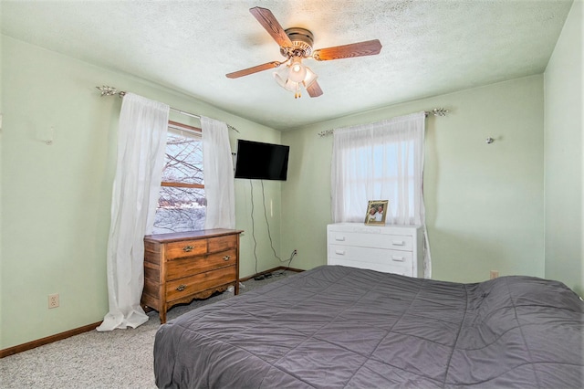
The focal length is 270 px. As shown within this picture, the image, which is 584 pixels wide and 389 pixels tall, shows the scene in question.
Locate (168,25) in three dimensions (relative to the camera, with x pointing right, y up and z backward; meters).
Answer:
(-0.91, 1.25, -1.98)

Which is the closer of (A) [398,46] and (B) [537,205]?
(A) [398,46]

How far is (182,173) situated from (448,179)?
3.30m

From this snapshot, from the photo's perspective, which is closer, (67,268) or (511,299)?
(511,299)

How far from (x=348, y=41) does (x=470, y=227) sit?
2493 millimetres

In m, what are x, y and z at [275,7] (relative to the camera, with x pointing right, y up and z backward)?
(-0.11, 1.25, -1.80)

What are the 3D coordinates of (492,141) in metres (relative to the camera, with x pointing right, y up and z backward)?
(2.26, 0.59, -3.03)

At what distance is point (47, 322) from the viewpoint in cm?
230

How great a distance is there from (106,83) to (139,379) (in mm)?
2623

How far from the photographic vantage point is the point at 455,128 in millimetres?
3256

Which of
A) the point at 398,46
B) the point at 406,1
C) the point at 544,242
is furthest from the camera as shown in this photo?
the point at 544,242

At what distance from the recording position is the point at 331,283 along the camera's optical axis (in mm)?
1946

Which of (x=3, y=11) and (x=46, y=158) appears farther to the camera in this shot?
(x=46, y=158)

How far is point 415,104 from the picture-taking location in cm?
352

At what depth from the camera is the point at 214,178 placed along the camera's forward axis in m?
3.53

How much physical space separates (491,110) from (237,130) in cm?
324

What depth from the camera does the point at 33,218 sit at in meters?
2.25

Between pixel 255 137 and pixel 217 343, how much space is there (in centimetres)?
363

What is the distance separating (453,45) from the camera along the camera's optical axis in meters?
2.24

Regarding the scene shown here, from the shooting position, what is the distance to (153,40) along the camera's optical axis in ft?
7.12

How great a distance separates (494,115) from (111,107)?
410cm

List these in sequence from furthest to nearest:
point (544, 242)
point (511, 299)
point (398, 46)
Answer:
point (544, 242) → point (398, 46) → point (511, 299)

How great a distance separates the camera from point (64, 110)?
95.3 inches
